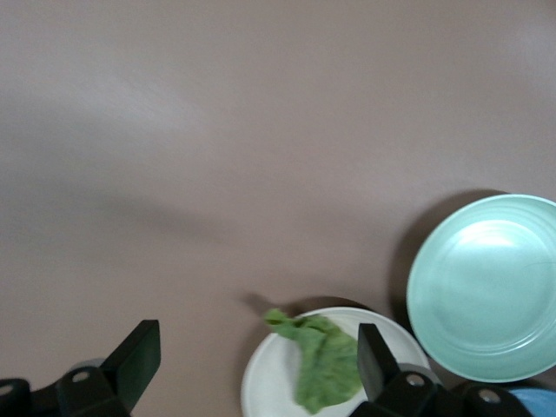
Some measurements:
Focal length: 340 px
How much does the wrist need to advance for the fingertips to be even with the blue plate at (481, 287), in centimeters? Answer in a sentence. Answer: Depth-wise, along the approach, the blue plate at (481, 287) lies in front of the fingers by 18.7 centimeters.
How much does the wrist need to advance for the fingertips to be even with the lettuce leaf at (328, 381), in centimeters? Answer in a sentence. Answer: Depth-wise, along the approach, the lettuce leaf at (328, 381) lies in front of the fingers by 18.6 centimeters.
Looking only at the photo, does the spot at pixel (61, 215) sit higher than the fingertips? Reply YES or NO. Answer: YES.
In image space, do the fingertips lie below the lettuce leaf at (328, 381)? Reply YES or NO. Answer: NO.
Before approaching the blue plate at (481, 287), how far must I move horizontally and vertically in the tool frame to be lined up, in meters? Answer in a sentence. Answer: The sideways and vertical offset from the gripper's axis to the blue plate at (481, 287) is 0.222 meters right and 0.033 meters down.
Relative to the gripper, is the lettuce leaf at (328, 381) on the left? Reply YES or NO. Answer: NO.
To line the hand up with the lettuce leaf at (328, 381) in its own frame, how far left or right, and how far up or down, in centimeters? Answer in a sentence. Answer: To line the gripper up with the lettuce leaf at (328, 381) in its own frame, it should move 6.2 centimeters right and 13.8 centimeters down.
